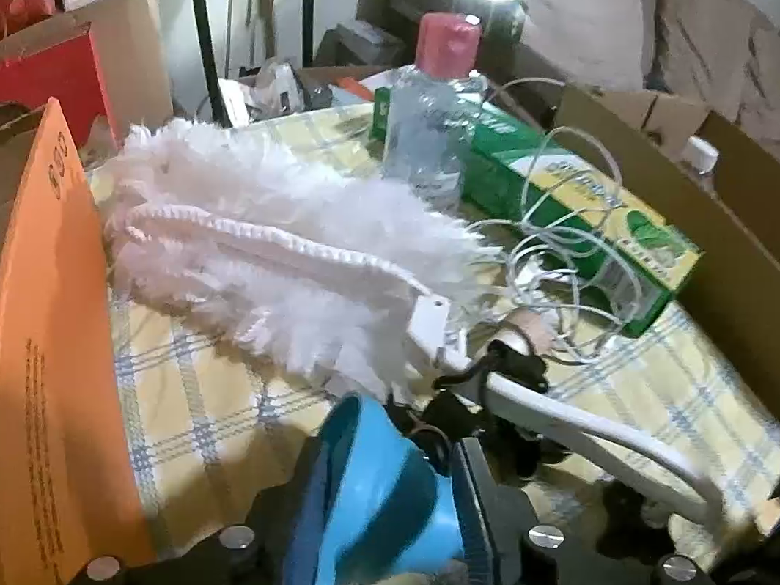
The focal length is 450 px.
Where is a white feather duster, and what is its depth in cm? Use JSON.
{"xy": [301, 261], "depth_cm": 18.3}
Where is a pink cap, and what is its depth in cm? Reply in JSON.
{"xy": [448, 39], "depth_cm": 16.5}
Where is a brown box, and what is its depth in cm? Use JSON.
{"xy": [769, 257], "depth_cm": 19.1}
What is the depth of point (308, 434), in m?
0.18
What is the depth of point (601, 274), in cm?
21.9
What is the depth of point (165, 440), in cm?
16.8
